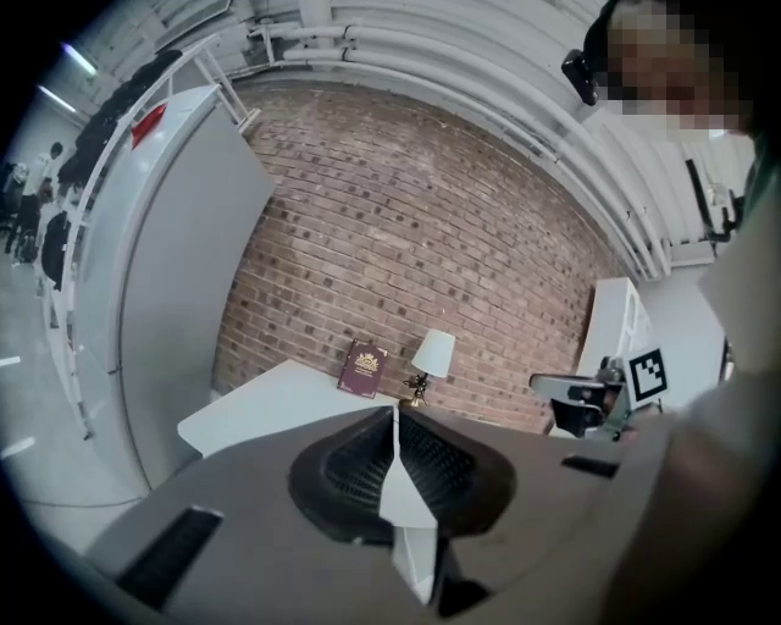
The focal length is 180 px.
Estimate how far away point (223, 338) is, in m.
0.753
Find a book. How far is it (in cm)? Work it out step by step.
Pixel: (364, 363)
Edges: (345, 363), (381, 375)
Apparent size = √((381 − 345)² + (375 − 363)²) = 38 px
Actual size ≈ 15.9 cm
Depth = focal length × actual size ÷ apparent size = 180 × 15.9 ÷ 38 = 75.3 cm
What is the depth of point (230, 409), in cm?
34.5
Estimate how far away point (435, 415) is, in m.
0.089
